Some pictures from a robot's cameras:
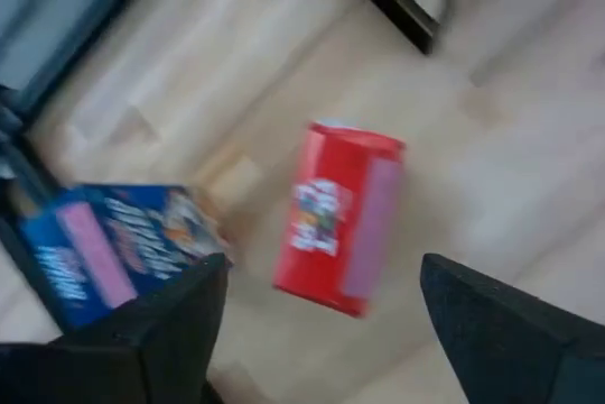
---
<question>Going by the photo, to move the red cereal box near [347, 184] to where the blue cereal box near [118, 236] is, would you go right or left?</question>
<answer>Left</answer>
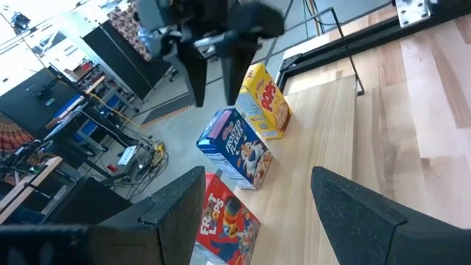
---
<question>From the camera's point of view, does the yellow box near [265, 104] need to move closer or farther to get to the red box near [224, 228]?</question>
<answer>Closer</answer>
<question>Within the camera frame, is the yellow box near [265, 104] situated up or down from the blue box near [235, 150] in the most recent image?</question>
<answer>Up</answer>
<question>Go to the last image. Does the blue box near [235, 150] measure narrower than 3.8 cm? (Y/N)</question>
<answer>N</answer>
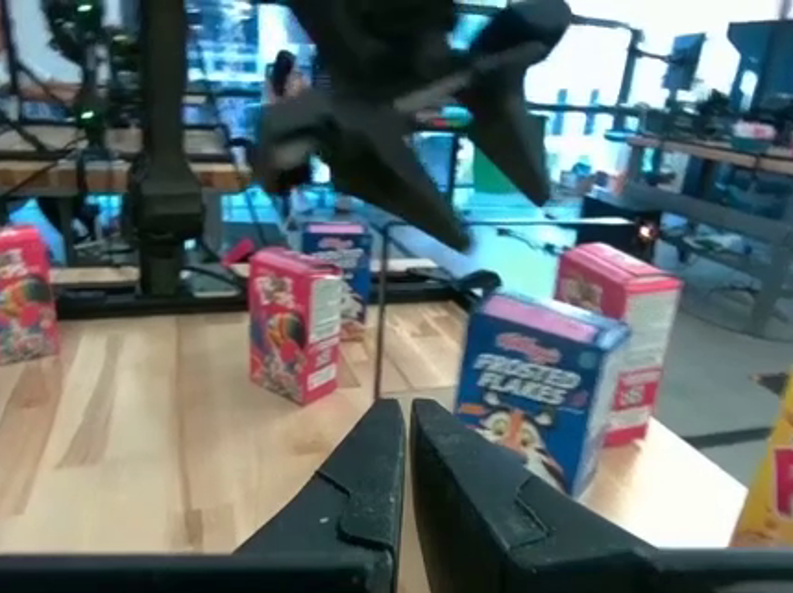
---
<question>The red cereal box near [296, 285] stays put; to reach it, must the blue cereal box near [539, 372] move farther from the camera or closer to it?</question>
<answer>Farther</answer>
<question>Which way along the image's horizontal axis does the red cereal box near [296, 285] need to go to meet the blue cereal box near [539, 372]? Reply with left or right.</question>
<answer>Right</answer>
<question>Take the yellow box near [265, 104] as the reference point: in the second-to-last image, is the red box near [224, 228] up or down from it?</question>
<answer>Down</answer>
